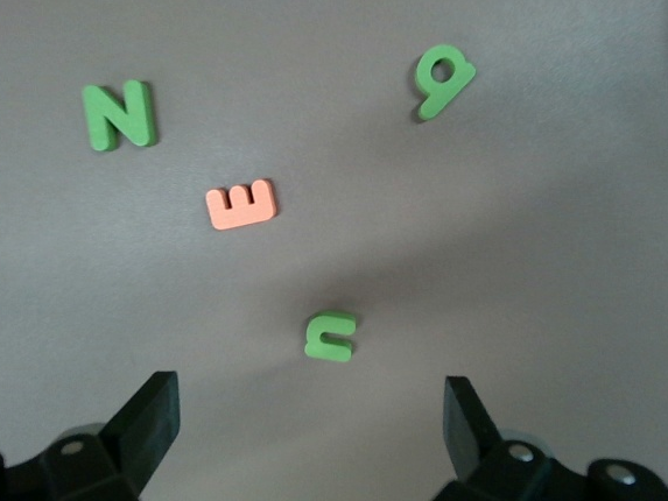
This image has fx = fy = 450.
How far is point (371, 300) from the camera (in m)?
0.235
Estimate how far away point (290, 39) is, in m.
0.218
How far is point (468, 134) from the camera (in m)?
0.223
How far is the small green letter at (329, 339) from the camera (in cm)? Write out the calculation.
Real size ≈ 2.5 cm
Endpoints: (326, 358), (334, 311)
Apparent size = √((334 − 326)² + (358 − 311)²) = 48 px
Distance from the camera = focal length × real size / apparent size = 450 × 2.5 / 48 = 23.4 cm
